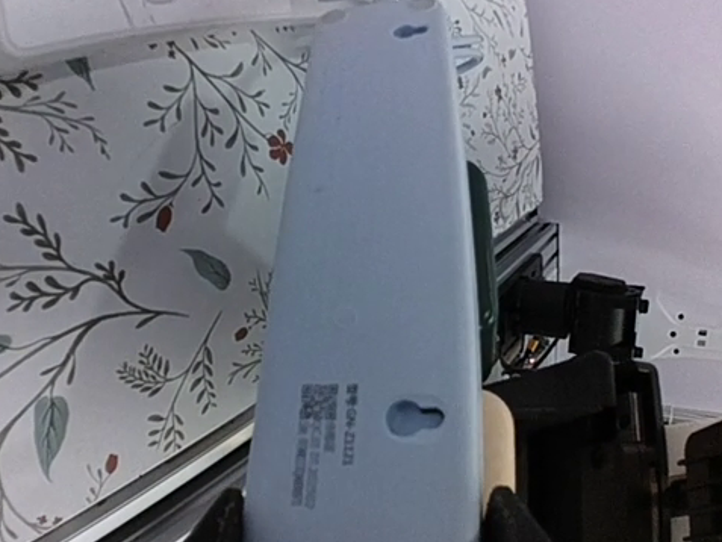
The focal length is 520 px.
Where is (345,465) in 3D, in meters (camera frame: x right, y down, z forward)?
(-0.003, 0.034, 0.087)

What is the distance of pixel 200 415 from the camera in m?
0.224

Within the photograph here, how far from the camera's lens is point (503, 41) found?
51.0 cm

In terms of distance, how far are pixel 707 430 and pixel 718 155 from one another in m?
0.624

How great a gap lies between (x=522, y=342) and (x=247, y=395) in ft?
1.269

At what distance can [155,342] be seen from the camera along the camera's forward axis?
202 mm

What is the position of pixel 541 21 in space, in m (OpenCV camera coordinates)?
(0.251, -0.344, 0.629)

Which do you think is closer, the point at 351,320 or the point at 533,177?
the point at 351,320

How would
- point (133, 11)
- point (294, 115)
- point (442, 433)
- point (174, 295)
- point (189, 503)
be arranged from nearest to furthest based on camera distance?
1. point (442, 433)
2. point (133, 11)
3. point (174, 295)
4. point (189, 503)
5. point (294, 115)

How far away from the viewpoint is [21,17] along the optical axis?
0.116 m

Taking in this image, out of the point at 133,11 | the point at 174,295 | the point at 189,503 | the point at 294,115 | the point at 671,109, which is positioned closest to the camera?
the point at 133,11

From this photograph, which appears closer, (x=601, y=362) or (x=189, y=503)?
(x=601, y=362)

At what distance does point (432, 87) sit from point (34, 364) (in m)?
0.161

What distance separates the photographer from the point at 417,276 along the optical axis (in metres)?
0.103

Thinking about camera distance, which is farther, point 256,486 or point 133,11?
point 133,11

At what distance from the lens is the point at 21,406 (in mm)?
154

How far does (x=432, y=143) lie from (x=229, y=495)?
0.290 ft

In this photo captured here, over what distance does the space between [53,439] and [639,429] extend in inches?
8.38

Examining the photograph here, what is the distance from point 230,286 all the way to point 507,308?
1.228 ft

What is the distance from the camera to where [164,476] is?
21.1cm

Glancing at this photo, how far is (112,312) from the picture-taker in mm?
185

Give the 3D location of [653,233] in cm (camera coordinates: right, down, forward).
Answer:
(41.3, -4.9, 64.9)

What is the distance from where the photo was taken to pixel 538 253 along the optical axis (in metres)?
0.620
